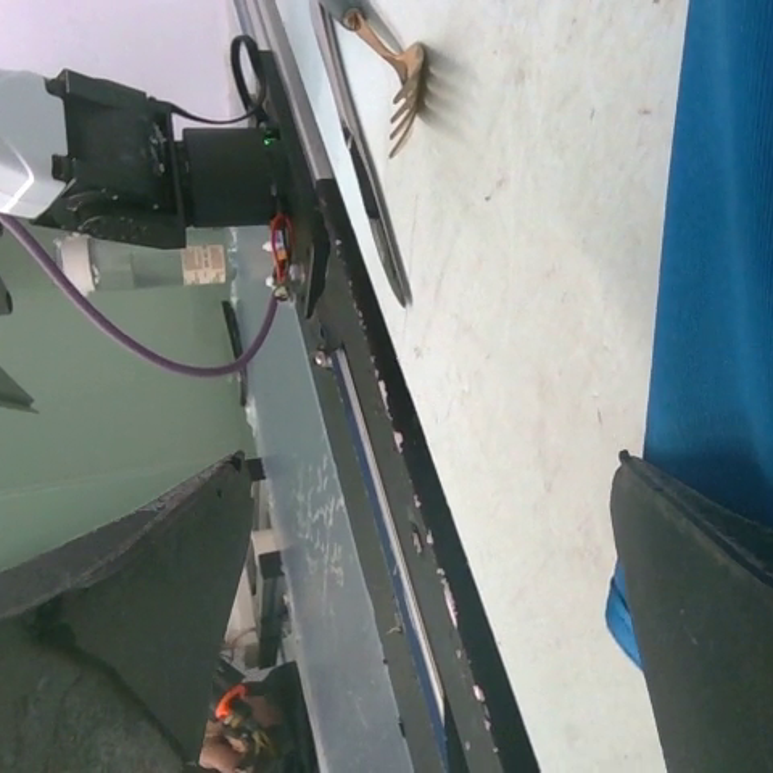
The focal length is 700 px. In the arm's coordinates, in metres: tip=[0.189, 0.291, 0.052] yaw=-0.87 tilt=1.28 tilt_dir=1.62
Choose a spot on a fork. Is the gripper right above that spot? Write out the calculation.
Fork: at (409, 60)
Spot straight below the gripper: (606, 440)
Offset right in the picture ≈ -0.119 m
Offset up in the picture ≈ 0.102 m
Picture right, in the arm's axes = (cos(yaw), sin(yaw)) = (cos(-0.87), sin(-0.87)) = (0.645, -0.764)
Picture up, in the arm's axes = (-sin(yaw), cos(yaw)) = (0.764, 0.645)
Move = offset right × picture right + offset up × picture up = -0.119 × (0.645, -0.764) + 0.102 × (0.764, 0.645) = (0.001, 0.157) m
Target = tip + move = (0.189, 0.291) + (0.001, 0.157) = (0.190, 0.448) m
Distance to move = √(0.001² + 0.157²) = 0.157 m
Lined up (within 0.02 m)? 0.157 ≥ 0.02, so no
